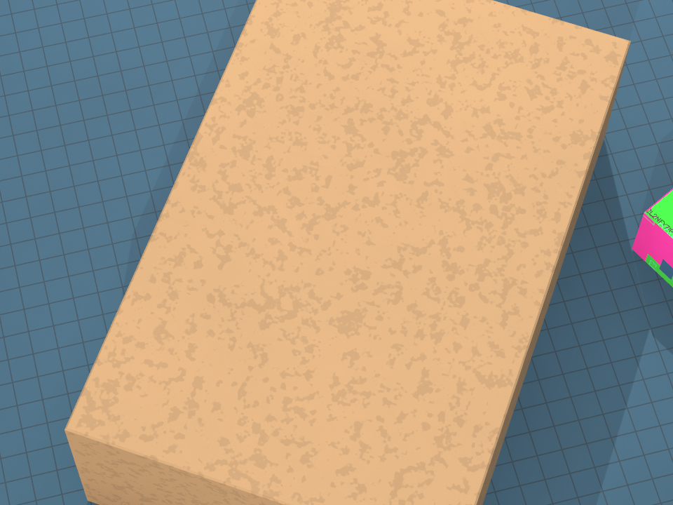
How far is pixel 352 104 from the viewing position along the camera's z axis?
31.01 inches

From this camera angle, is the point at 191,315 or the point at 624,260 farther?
the point at 624,260

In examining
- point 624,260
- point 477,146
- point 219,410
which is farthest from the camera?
point 624,260

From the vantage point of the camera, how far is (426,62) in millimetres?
797

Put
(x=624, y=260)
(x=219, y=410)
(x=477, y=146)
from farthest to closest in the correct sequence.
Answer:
1. (x=624, y=260)
2. (x=477, y=146)
3. (x=219, y=410)

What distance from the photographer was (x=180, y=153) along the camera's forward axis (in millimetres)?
873

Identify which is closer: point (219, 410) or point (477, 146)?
point (219, 410)

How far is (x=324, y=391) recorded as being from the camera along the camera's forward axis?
72.9 centimetres

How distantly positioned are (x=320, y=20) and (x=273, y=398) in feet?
0.58

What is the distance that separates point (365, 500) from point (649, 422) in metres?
0.17

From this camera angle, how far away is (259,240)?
2.489 ft

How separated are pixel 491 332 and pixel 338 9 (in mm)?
163

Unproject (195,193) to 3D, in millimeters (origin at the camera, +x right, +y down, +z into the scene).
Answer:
(-58, -24, 768)

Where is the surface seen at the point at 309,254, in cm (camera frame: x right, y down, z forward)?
(-1.1, 0.1, 75.6)

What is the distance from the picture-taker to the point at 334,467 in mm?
715

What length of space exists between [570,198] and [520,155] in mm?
28

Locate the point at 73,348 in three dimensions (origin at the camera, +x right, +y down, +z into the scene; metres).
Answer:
(-0.116, 0.042, 0.828)

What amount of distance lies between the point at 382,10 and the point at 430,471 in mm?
210

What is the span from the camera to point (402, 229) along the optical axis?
29.98 inches

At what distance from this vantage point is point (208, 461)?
2.349 feet

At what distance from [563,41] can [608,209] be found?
0.314ft

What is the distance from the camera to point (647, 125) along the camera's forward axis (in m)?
0.88
